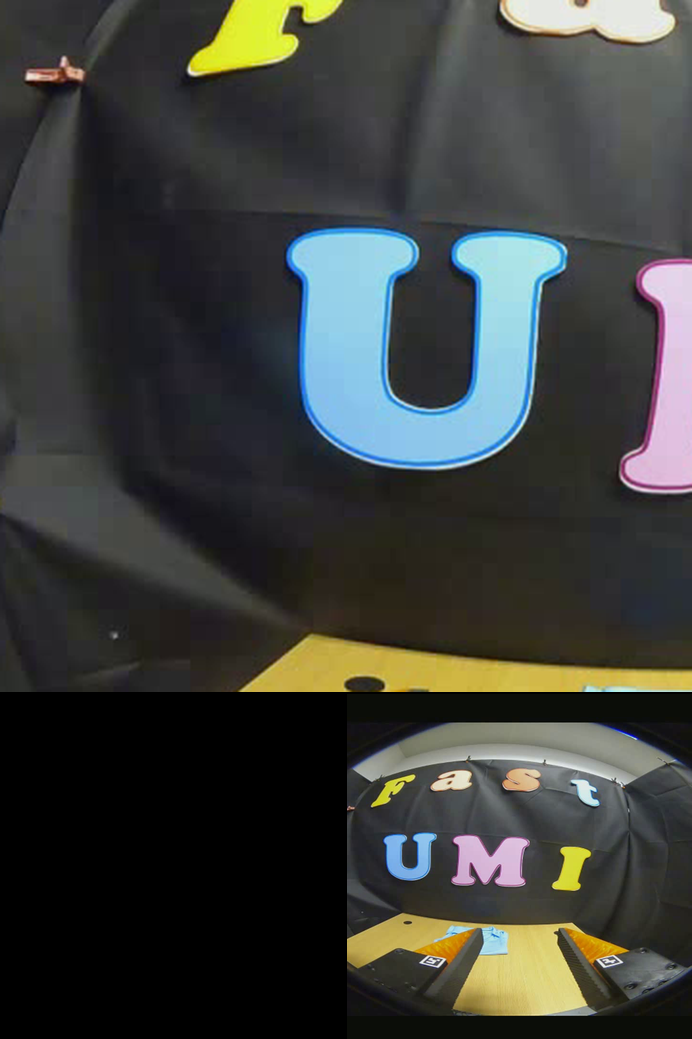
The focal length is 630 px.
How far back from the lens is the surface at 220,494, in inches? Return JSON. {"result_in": 31.6}
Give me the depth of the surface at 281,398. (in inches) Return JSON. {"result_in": 30.4}
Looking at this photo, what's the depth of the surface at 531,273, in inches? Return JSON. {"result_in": 27.1}
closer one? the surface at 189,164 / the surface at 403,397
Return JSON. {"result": "surface at 403,397"}
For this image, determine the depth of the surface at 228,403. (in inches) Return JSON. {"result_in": 31.3}
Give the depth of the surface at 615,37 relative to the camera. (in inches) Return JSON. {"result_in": 27.1}
